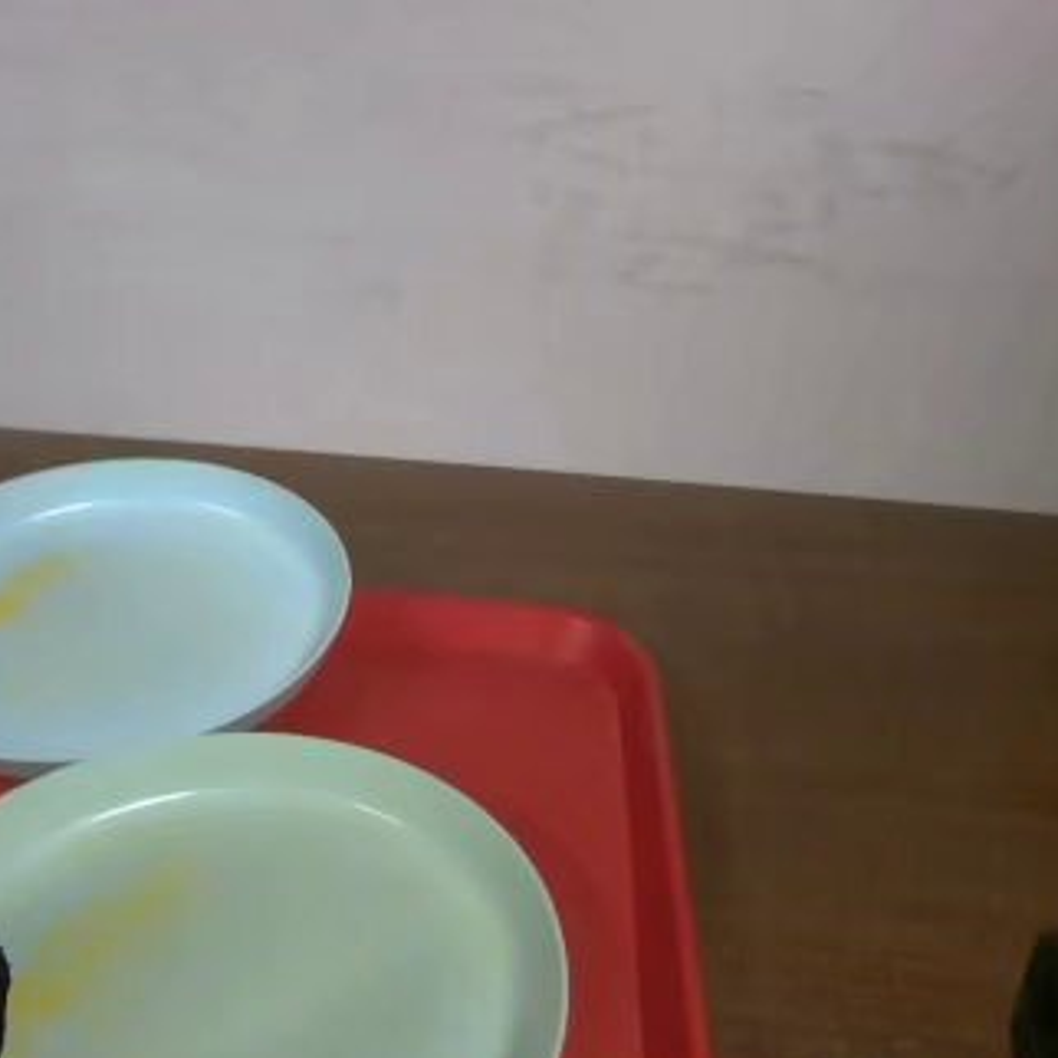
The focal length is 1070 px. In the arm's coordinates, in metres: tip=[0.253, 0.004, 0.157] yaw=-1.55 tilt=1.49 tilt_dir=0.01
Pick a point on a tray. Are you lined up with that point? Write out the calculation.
Tray: at (501, 691)
Spot straight below the gripper: below the picture
Error right in the picture ≈ 0.010 m
Error up in the picture ≈ 0.287 m
Picture right, in the arm's axes = (cos(yaw), sin(yaw)) = (cos(-1.55), sin(-1.55)) = (0.021, -1.000)
Picture up, in the arm's axes = (-sin(yaw), cos(yaw)) = (1.000, 0.021)
Move = error right * picture right + error up * picture up = 0.010 * (0.021, -1.000) + 0.287 * (1.000, 0.021) = (0.287, -0.004) m
Target = tip + move = (0.253, 0.004) + (0.287, -0.004) = (0.540, 0.000) m
Length of the move = sqrt(0.287^2 + (-0.004)^2) = 0.287 m
Lined up (within 0.02 m)? 0.287 >= 0.02, so no
